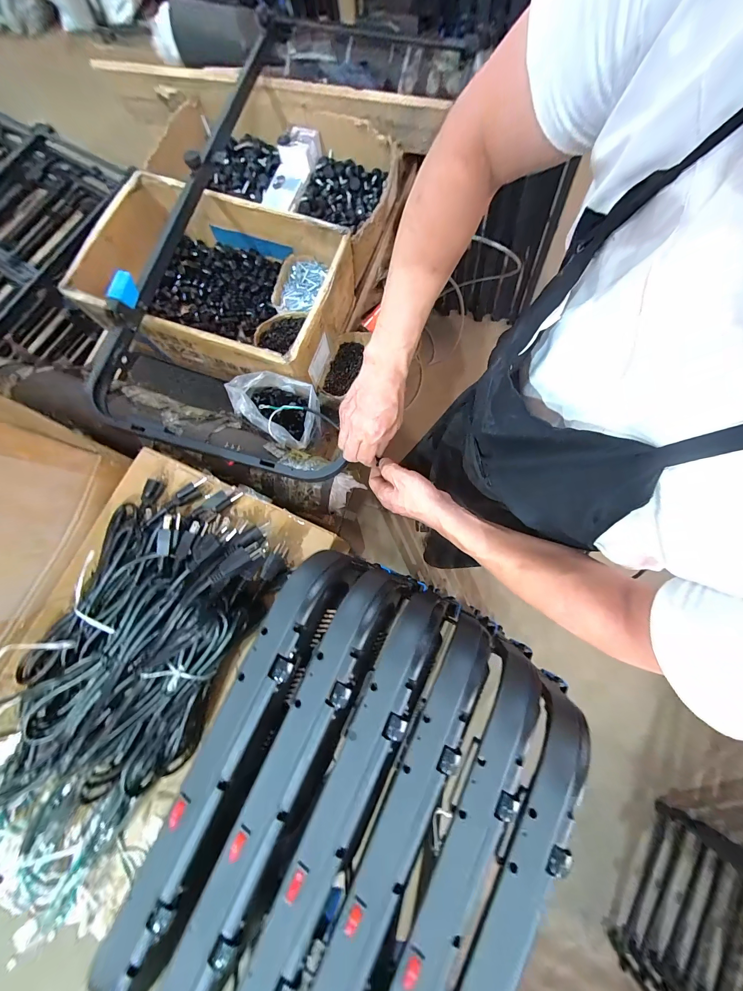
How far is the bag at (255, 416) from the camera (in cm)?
68.4
